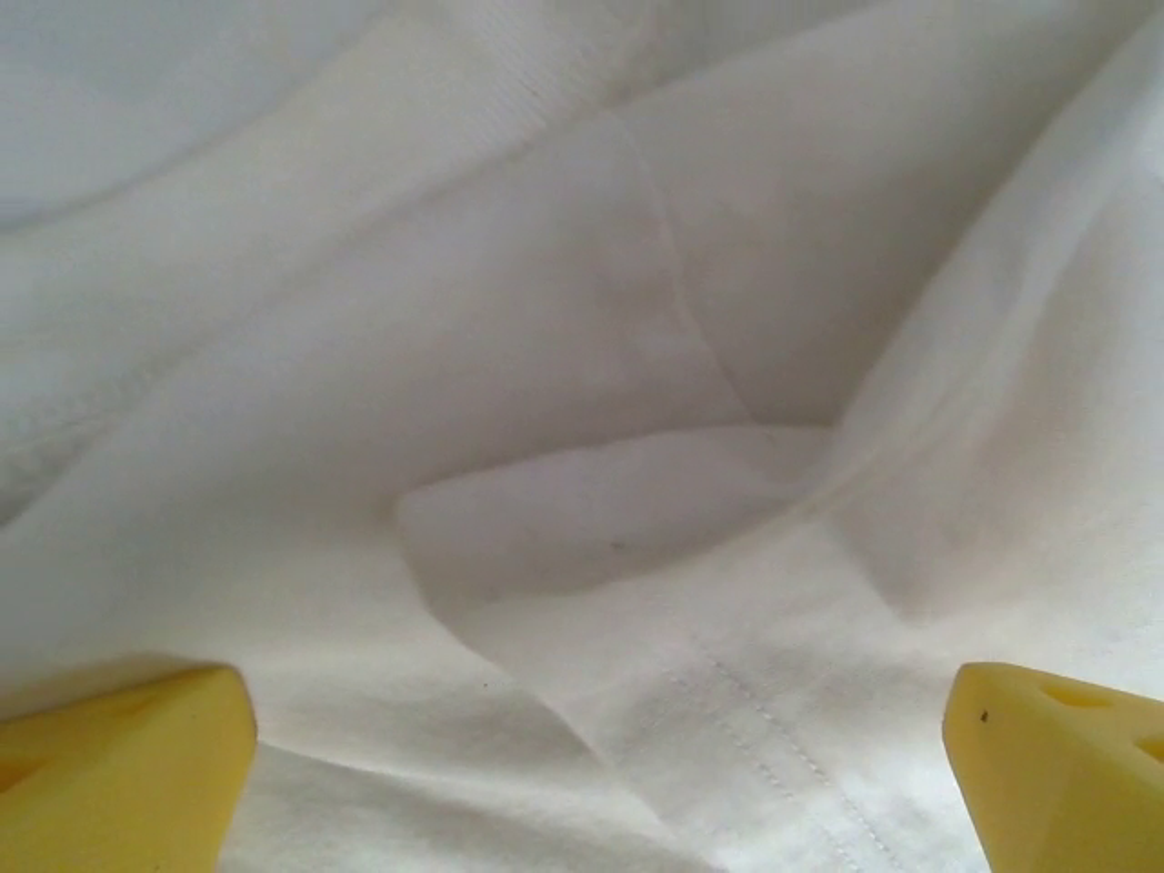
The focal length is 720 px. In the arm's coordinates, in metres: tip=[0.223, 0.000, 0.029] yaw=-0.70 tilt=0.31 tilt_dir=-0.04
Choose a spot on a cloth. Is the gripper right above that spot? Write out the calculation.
Cloth: pixel (601, 459)
Where the gripper would land: (570, 643)
Error right in the picture: about 0.006 m
Error up in the picture: about 0.027 m
Picture right, in the arm's axes = (cos(yaw), sin(yaw)) = (cos(-0.70), sin(-0.70)) = (0.765, -0.644)
Picture up, in the arm's axes = (-sin(yaw), cos(yaw)) = (0.644, 0.765)
Move = error right * picture right + error up * picture up = 0.006 * (0.765, -0.644) + 0.027 * (0.644, 0.765) = (0.022, 0.017) m
Target = tip + move = (0.223, 0.000) + (0.022, 0.017) = (0.245, 0.017) m
Length of the move = sqrt(0.022^2 + 0.017^2) = 0.028 m
Lined up (within 0.02 m)? 0.028 >= 0.02, so no
